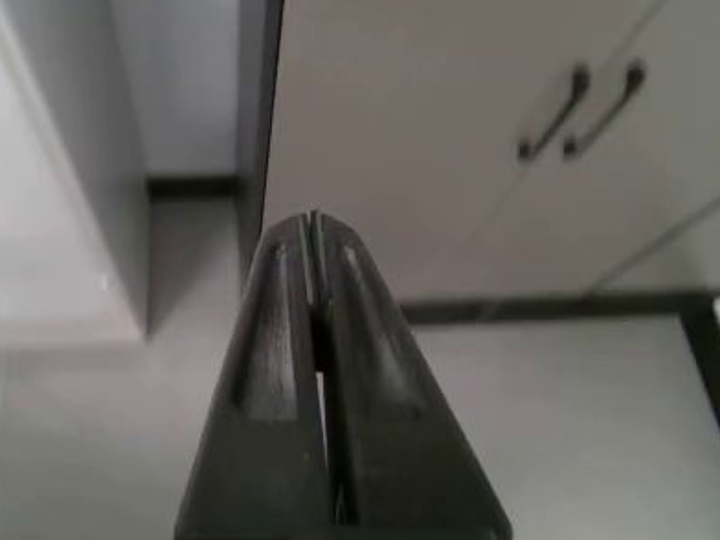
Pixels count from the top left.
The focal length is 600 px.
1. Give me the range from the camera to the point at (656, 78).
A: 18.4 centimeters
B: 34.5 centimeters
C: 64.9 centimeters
C: 64.9 centimeters
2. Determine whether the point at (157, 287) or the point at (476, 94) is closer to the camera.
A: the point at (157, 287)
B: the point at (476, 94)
B: the point at (476, 94)
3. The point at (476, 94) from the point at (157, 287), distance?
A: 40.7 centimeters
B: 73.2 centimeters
B: 73.2 centimeters
